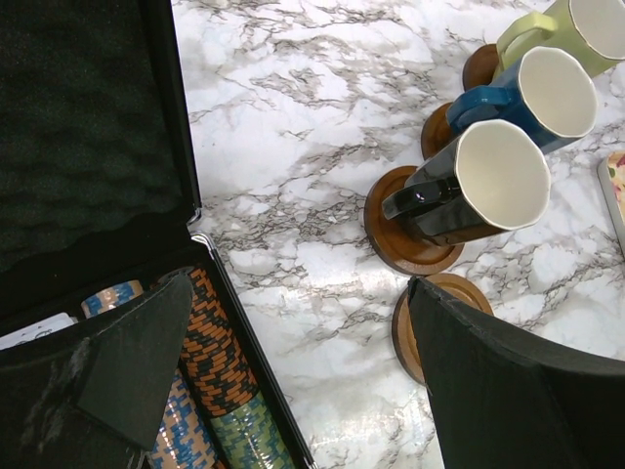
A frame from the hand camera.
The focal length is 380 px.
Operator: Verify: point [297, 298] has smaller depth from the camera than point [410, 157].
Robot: Yes.
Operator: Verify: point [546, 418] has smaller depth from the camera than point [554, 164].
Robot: Yes.
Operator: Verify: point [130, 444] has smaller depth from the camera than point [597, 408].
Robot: No.
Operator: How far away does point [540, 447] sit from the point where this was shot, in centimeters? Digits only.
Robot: 6.6
